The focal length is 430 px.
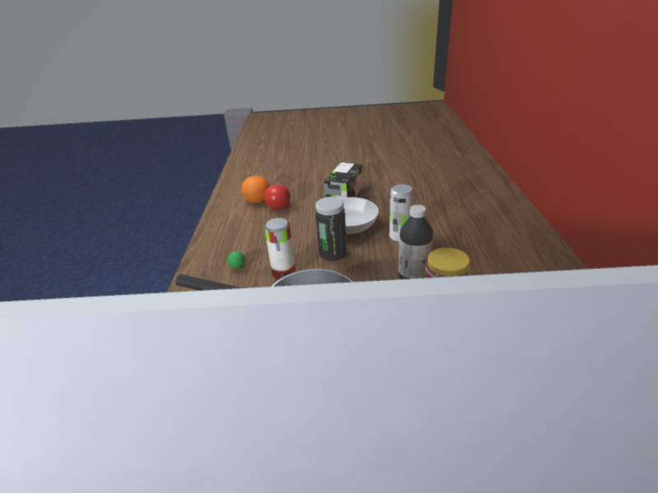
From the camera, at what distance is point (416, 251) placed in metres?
0.875

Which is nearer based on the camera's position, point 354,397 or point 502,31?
point 354,397

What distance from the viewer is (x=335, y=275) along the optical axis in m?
0.821

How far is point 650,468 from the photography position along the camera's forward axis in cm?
46.1

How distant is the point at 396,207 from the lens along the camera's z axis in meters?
1.007

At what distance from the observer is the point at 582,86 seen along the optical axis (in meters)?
0.914

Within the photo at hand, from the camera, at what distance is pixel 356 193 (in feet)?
4.187

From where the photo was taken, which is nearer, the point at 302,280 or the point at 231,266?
the point at 302,280

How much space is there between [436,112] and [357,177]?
815 millimetres

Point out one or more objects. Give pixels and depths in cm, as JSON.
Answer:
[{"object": "can", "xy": [280, 247], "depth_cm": 90.7}, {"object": "ball", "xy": [236, 260], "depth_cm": 98.2}, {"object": "jar", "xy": [331, 228], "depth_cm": 95.4}]

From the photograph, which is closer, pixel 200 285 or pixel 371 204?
pixel 200 285

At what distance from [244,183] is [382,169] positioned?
461 mm

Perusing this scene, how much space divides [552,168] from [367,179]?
0.523 meters

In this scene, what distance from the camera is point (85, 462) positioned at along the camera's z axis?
1.431 ft

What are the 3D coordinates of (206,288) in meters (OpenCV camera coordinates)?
(-0.220, 0.076, 0.779)

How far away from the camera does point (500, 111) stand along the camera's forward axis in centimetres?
136.1

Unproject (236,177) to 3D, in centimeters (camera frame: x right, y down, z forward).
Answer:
(-30.6, -22.7, 143.0)

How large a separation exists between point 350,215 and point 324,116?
2.987 feet
